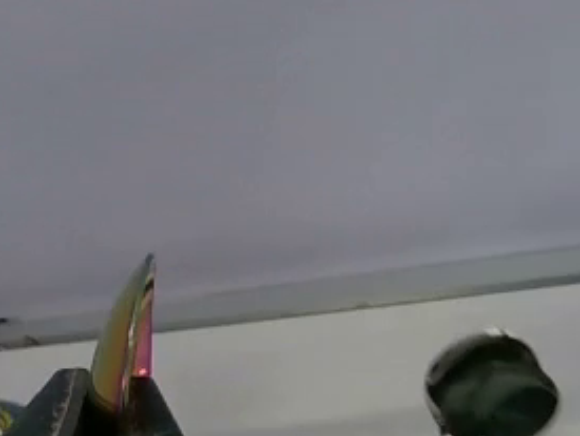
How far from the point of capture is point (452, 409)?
0.324 m

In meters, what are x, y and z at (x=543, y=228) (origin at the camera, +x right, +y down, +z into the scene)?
(0.156, 0.008, 0.554)

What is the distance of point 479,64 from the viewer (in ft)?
1.498

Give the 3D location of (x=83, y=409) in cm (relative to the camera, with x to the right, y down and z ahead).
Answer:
(-3.0, 2.8, 11.7)

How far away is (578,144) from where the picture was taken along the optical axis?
498mm

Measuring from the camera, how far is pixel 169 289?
63.1cm

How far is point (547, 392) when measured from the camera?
1.024ft

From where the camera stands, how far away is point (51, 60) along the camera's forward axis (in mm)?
458

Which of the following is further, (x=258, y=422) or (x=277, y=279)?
(x=277, y=279)

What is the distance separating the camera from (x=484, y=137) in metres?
0.497

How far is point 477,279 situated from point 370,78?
17.1 centimetres

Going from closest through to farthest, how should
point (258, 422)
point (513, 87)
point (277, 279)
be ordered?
1. point (513, 87)
2. point (258, 422)
3. point (277, 279)

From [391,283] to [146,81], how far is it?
0.224 metres

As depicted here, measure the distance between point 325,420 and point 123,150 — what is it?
0.698 feet

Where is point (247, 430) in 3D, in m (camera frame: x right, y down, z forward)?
(-0.027, 0.140, 0.535)

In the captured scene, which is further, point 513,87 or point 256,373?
point 256,373

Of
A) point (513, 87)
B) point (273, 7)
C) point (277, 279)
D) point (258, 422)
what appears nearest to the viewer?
point (273, 7)

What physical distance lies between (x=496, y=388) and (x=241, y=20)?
0.229m

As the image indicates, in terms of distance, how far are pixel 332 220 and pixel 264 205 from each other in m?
0.046

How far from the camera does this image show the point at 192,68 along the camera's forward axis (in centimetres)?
46.2

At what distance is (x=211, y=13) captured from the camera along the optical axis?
43.3 centimetres

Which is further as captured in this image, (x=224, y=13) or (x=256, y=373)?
(x=256, y=373)

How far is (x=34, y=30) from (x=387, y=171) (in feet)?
0.734
